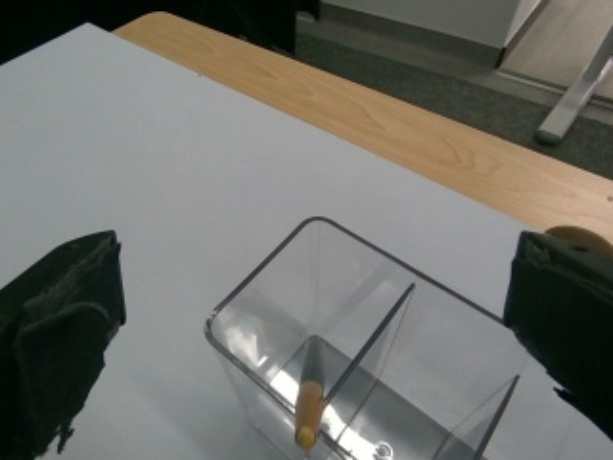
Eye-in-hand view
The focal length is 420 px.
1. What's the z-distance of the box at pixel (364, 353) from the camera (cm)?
13.0 cm
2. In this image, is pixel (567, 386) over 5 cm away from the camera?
yes
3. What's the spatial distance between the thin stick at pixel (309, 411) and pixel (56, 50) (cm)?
49.4 cm
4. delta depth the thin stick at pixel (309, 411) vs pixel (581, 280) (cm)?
3.0 cm
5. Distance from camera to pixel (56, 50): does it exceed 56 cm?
no
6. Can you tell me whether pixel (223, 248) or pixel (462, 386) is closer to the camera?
pixel (462, 386)
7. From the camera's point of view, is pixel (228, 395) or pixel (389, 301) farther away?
pixel (228, 395)
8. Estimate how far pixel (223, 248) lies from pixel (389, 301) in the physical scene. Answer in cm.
14.3 cm
